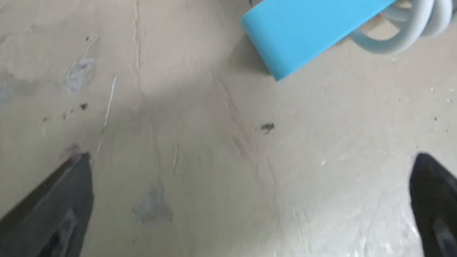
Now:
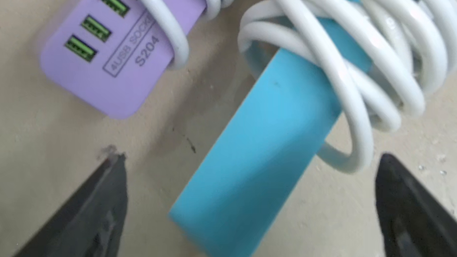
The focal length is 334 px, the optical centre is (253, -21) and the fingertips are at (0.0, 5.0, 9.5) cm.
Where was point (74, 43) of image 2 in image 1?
out of view
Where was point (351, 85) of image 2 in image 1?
out of view
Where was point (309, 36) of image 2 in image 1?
out of view
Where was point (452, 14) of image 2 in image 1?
out of view
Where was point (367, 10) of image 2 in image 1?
out of view
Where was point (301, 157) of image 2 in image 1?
[365, 11]
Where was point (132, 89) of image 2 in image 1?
out of view
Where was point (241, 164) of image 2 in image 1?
out of view
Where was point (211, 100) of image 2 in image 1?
out of view
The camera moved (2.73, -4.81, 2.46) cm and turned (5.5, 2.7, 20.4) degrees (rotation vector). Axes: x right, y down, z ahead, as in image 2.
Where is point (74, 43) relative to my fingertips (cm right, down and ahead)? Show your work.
In image 1: out of view, so can't triangulate
Depth: about 13.5 cm
Right of the camera = (x - centre x) * depth / focal length = (74 - 253) * 13.5 / 334 = -7.2 cm
Down from the camera = (y - centre y) * depth / focal length = (43 - (-21)) * 13.5 / 334 = 2.6 cm
Offset = (right, down, depth) - fingertips = (-7.2, 2.6, 13.5) - (0.0, 5.0, 9.5) = (-7.2, -2.4, 4.0) cm
Between the fingers? no
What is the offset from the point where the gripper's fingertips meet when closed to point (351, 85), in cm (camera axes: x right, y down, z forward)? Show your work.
In image 1: out of view, so can't triangulate
Depth: about 11.2 cm
Right of the camera: about 3.3 cm
Down from the camera: about 3.3 cm
Offset = (right, down, depth) - fingertips = (3.3, 3.3, 11.2) - (0.0, 5.0, 9.5) = (3.3, -1.7, 1.7) cm
Between the fingers? no
